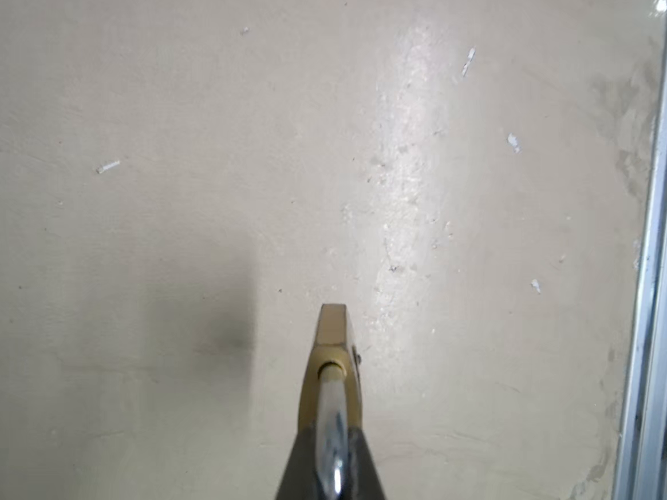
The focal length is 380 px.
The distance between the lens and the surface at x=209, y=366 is 0.181 m.
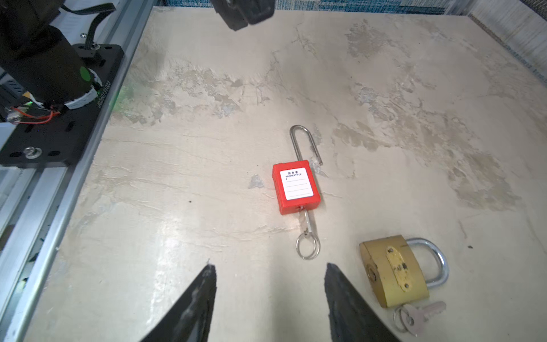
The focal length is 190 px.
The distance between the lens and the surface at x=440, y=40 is 0.388 m.
